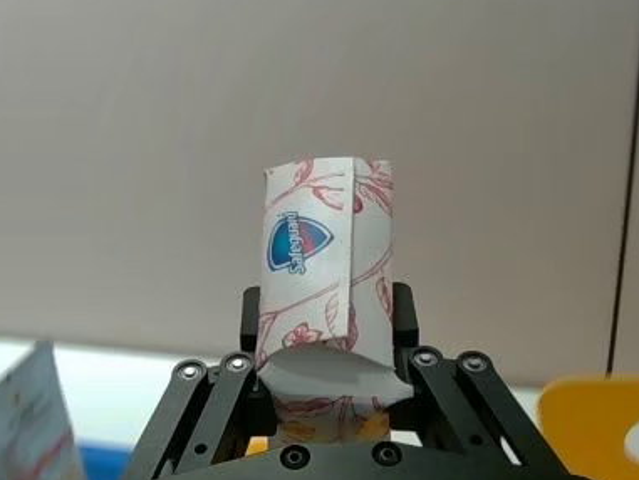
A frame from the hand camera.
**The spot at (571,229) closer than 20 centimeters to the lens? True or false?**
false

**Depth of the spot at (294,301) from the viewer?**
roughly 15.2 centimeters

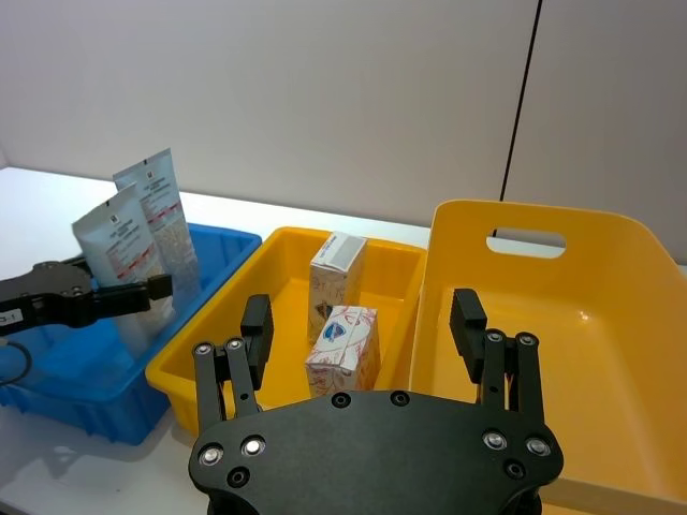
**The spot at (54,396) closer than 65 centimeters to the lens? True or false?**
true

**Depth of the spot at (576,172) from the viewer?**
roughly 48.4 centimeters

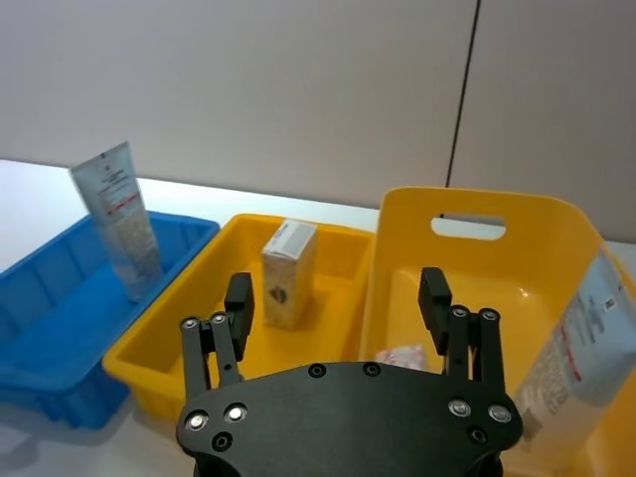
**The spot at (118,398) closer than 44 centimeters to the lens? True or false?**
true

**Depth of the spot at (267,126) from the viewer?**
roughly 56.8 centimeters

